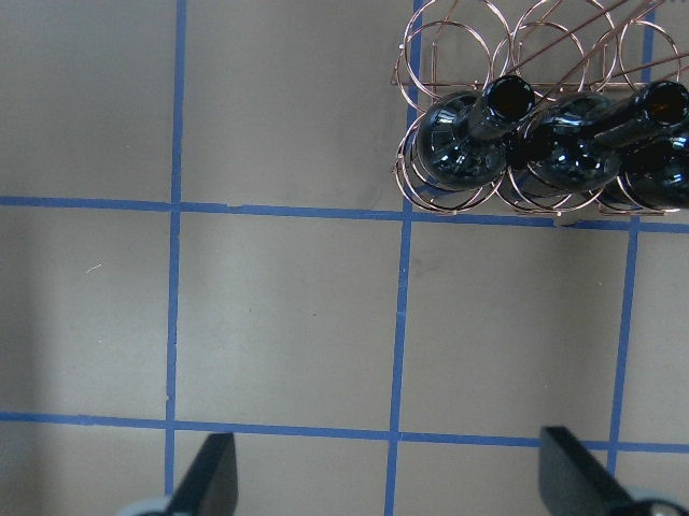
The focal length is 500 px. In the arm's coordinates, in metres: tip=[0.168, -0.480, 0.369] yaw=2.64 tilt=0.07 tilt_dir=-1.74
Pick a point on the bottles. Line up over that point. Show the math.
Bottles: at (462, 144)
Spot straight below the gripper: (368, 304)
Error right in the picture ≈ 0.063 m
Error up in the picture ≈ 0.131 m
Picture right, in the arm's axes = (cos(yaw), sin(yaw)) = (cos(2.64), sin(2.64)) = (-0.877, 0.481)
Picture up, in the arm's axes = (-sin(yaw), cos(yaw)) = (-0.481, -0.877)
Move = error right × picture right + error up × picture up = 0.063 × (-0.877, 0.481) + 0.131 × (-0.481, -0.877) = (-0.118, -0.085) m
Target = tip + move = (0.168, -0.480) + (-0.118, -0.085) = (0.050, -0.565) m
Distance to move = √((-0.118)² + (-0.085)²) = 0.145 m
Lined up before moving (within 0.02 m)? 0.145 ≥ 0.02, so no
